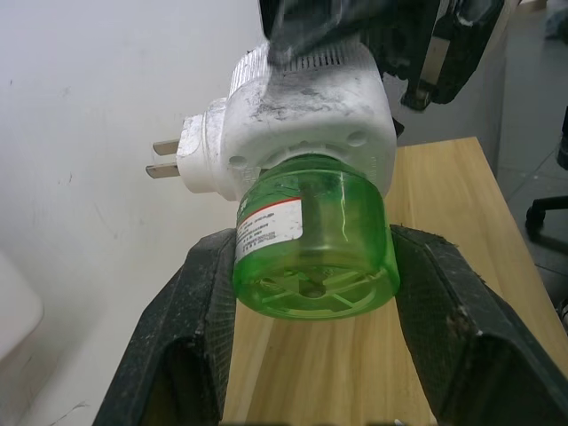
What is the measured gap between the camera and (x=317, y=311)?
9.1 centimetres

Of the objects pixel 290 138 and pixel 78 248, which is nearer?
pixel 290 138

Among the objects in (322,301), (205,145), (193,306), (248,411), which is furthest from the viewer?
(248,411)

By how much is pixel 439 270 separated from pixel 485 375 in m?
0.020

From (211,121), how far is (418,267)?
0.234ft

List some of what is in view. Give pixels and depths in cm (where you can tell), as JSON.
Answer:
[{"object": "green liquid bottle", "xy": [315, 235], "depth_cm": 7.3}, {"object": "plug prongs", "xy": [163, 171]}]

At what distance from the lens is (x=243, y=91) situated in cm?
9.6

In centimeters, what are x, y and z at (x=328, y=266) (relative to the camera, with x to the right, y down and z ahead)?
(1.0, 1.2, 7.3)

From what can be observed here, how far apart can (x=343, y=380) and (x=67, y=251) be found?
22.6 cm

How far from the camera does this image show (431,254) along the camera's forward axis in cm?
7.4

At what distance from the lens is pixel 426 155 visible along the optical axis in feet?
1.662

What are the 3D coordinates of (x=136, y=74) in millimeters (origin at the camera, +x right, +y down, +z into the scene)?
(-125, -117, 300)

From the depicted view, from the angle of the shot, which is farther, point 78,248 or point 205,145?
point 78,248

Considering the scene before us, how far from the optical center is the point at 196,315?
6.2cm

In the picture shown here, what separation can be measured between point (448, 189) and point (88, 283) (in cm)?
39.6

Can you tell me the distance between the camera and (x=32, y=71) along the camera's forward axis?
0.714 ft

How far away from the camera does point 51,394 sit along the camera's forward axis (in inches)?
8.09

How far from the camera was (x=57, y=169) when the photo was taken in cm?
22.4
